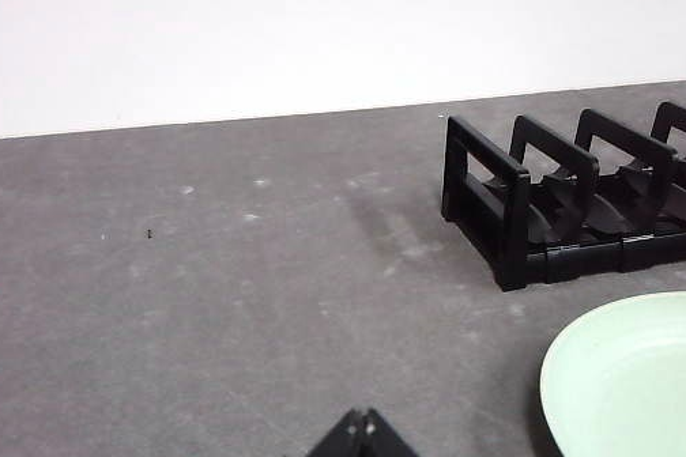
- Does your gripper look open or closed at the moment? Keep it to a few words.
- It looks closed.
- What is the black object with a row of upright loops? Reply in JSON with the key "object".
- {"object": "rack"}
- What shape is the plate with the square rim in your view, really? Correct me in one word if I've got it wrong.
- Round
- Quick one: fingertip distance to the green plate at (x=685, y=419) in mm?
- 211 mm.
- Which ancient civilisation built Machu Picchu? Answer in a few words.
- The Inca civilisation
